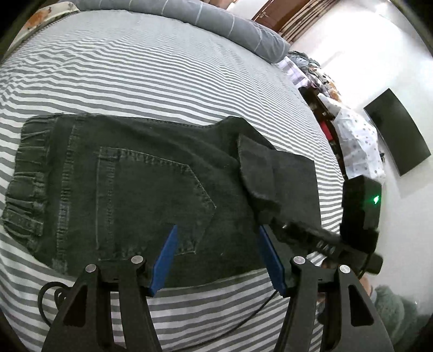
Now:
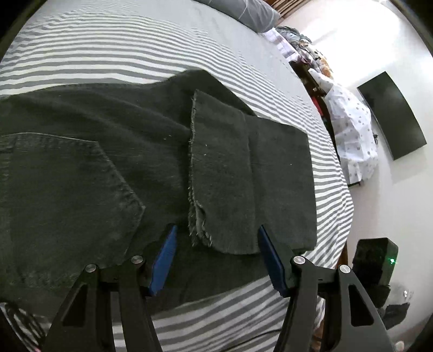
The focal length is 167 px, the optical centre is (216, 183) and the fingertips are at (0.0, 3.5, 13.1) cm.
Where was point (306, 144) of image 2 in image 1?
[313, 168]
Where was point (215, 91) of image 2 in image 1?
[250, 133]
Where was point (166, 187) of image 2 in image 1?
[227, 196]
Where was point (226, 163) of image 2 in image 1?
[259, 184]
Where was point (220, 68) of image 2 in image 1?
[248, 111]
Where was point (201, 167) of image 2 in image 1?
[245, 186]
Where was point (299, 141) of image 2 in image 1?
[308, 166]
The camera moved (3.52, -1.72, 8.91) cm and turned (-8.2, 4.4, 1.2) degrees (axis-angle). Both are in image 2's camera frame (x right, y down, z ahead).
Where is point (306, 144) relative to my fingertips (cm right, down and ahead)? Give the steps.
In image 1: (313, 168)
Lens distortion: too large to triangulate
Depth by eye ≈ 28.3 cm
Right of the camera ≈ 17.4 cm
Down from the camera ≈ -7.6 cm
From the fingertips = (right, down, depth) - fingertips = (17.4, -7.6, 28.3) - (0.0, 3.5, 13.1) = (17.4, -11.1, 15.2) cm
Is that point where the fingertips would close? no
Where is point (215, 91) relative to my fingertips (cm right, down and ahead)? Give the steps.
In image 1: (250, 133)
Lens distortion: too large to triangulate
Depth by eye ≈ 18.5 cm
Right of the camera ≈ -0.2 cm
Down from the camera ≈ -11.5 cm
From the fingertips = (right, down, depth) - fingertips = (-0.2, -11.5, 18.5) - (0.0, 3.5, 13.1) = (-0.2, -15.0, 5.4) cm
Is that point where the fingertips would close? no
